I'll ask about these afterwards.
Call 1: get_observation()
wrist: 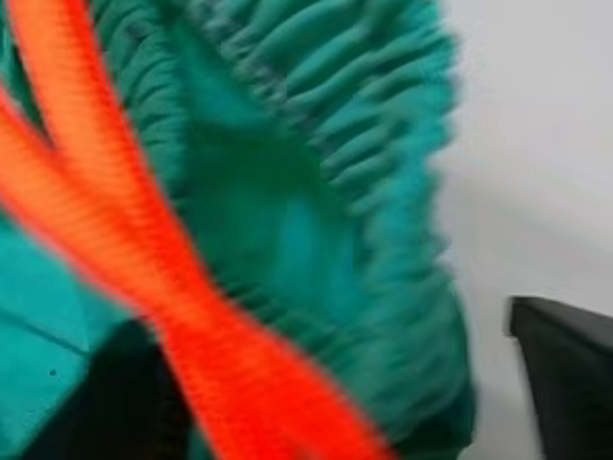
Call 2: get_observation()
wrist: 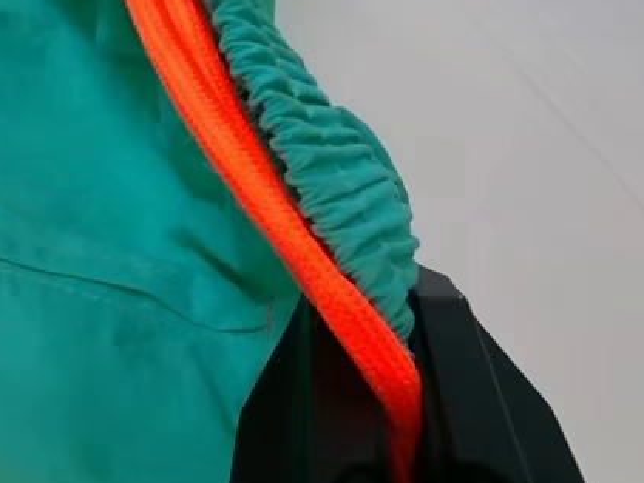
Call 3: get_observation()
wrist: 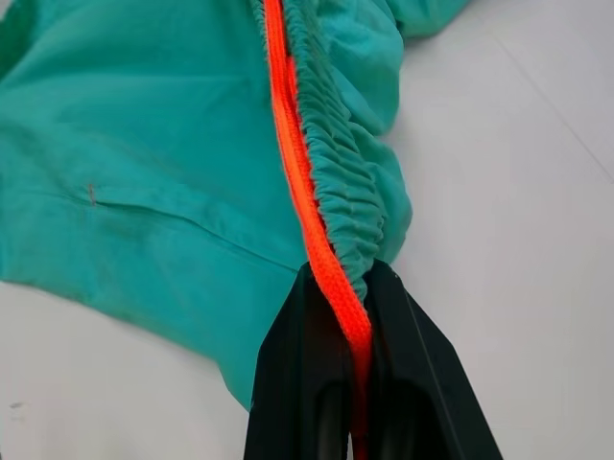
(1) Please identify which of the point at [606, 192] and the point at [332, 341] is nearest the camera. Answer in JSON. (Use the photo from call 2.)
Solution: {"estimate": "point at [332, 341]"}
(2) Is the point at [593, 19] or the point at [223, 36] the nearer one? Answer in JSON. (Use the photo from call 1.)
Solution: {"estimate": "point at [223, 36]"}
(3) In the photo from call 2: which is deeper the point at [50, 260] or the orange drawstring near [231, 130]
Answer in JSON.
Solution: {"estimate": "point at [50, 260]"}
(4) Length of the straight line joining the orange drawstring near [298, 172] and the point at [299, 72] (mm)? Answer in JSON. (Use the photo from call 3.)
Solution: {"estimate_mm": 24}
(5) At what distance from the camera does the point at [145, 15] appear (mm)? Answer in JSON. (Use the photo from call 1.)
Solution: {"estimate_mm": 85}
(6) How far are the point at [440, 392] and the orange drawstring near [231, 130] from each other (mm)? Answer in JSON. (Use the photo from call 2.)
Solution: {"estimate_mm": 37}
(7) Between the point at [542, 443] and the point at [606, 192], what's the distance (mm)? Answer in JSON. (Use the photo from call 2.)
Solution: {"estimate_mm": 247}
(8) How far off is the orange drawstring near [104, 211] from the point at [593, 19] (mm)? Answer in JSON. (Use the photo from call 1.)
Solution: {"estimate_mm": 173}
